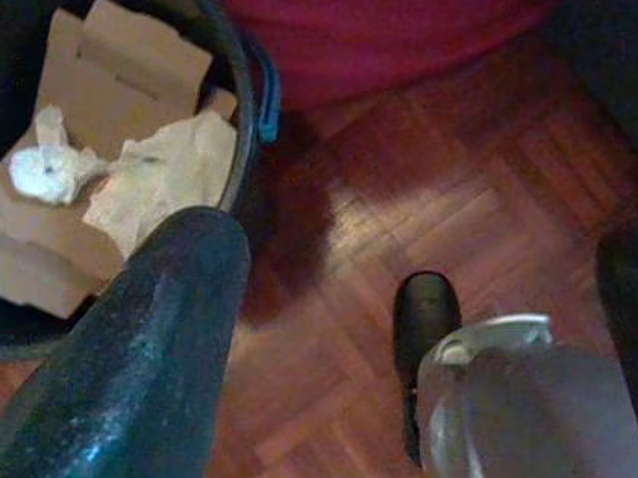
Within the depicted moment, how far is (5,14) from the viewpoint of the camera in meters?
0.48

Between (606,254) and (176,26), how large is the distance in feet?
1.44

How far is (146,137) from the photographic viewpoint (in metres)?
0.49

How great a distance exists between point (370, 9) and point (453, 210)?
0.23 meters

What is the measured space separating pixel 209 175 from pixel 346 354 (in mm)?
254

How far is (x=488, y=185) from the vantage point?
62.5 centimetres

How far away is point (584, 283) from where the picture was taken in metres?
0.61

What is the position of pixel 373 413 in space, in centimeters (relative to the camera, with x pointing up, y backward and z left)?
(-17.4, -61.6, -5.5)

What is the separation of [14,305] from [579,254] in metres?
0.52

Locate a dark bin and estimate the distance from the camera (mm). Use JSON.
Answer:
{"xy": [244, 93], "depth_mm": 420}

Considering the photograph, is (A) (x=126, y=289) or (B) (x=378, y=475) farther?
(B) (x=378, y=475)

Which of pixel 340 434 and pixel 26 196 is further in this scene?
pixel 340 434

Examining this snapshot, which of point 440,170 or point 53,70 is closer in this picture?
point 53,70

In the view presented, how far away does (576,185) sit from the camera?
615mm

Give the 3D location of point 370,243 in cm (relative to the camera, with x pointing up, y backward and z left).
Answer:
(-0.4, -63.3, -5.4)

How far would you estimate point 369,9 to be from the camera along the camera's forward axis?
1.576 feet

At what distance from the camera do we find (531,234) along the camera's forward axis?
61.6cm

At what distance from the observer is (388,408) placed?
61.5 centimetres
